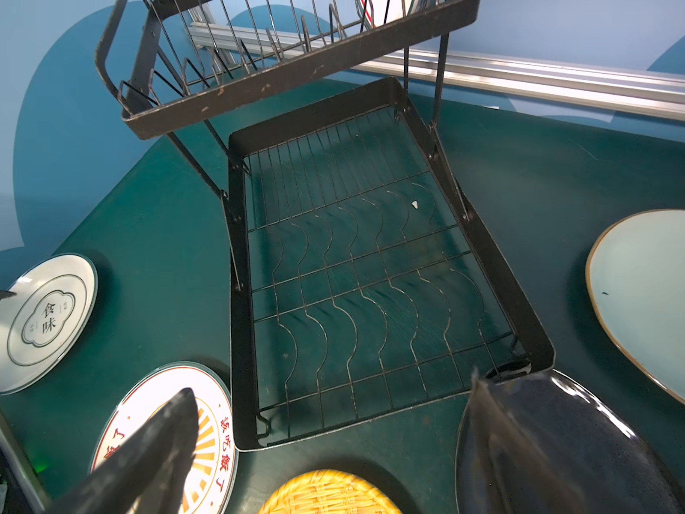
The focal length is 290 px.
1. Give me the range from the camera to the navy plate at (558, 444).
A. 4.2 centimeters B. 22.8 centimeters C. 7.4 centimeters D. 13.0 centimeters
C
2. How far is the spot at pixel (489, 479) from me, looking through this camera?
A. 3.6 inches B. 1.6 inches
A
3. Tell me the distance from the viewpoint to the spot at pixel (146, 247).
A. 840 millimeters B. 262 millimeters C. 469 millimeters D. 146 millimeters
C
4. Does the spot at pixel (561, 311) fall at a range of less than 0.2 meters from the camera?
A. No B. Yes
A
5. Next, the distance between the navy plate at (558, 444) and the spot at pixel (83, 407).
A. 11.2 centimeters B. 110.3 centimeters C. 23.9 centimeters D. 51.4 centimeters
D
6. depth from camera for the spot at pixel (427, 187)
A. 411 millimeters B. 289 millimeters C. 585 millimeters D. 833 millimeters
A
